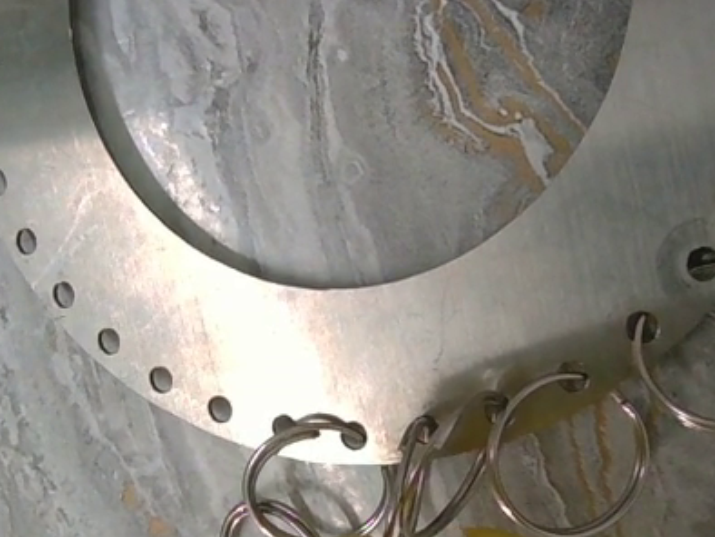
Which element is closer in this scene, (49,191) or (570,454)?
(570,454)

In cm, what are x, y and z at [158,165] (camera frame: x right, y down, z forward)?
(-3.2, -1.7, 12.0)

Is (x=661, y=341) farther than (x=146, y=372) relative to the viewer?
No

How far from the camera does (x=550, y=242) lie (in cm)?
9.9

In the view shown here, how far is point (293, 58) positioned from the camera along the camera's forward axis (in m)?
0.11

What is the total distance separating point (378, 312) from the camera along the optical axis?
0.355ft

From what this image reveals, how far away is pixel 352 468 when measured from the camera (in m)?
0.11

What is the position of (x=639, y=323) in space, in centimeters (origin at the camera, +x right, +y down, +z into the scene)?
(3.9, 0.8, 9.4)

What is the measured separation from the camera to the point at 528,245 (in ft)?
0.33

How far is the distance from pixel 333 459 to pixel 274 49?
0.06m

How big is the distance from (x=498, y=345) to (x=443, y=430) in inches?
0.60

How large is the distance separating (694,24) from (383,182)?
0.156ft

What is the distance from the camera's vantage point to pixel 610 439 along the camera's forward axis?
0.10m

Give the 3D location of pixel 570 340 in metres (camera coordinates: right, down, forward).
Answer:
(0.031, 0.010, 0.099)

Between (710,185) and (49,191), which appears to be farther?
(49,191)

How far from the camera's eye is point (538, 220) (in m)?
0.10

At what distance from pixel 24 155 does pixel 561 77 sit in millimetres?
92

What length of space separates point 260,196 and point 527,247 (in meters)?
0.04

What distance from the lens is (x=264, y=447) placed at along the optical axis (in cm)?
11.4

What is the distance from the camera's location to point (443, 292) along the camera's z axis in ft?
0.34

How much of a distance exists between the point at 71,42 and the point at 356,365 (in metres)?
0.07
